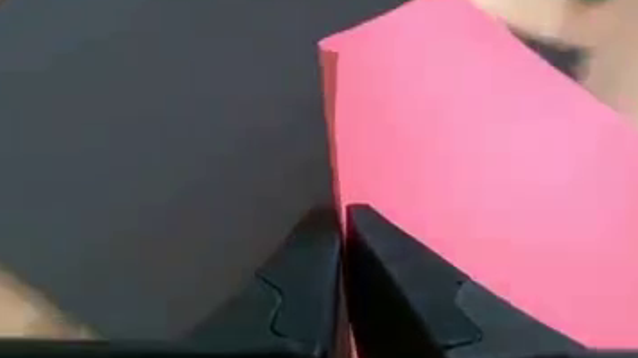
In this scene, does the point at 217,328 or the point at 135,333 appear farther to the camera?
the point at 135,333

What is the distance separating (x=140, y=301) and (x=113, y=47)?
14.0 cm

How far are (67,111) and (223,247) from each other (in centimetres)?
11.2

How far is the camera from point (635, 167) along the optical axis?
0.255m

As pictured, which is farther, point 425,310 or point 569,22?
point 569,22

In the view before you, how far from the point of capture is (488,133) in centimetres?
25.9

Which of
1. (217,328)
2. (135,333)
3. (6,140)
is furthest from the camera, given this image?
(6,140)

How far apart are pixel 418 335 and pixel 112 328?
0.656ft

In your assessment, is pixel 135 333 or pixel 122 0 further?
pixel 122 0

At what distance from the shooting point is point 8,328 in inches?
9.38

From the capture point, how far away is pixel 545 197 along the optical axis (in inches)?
9.70

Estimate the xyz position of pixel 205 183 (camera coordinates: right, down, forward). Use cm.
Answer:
(-5.2, 0.2, 26.4)

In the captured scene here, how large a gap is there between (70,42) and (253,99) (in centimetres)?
11.1

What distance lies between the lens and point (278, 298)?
7.1 cm

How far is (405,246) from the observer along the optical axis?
8.9 centimetres

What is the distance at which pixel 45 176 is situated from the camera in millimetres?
269

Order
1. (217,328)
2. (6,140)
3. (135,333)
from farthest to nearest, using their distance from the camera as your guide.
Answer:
(6,140) → (135,333) → (217,328)

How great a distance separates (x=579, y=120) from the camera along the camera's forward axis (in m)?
0.263

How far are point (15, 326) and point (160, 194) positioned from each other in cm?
8.1

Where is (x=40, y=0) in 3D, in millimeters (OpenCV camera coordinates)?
(-161, -103, 319)

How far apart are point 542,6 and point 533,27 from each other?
0.016m

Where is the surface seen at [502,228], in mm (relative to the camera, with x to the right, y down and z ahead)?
(74, 19, 240)

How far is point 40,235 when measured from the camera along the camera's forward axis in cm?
25.6
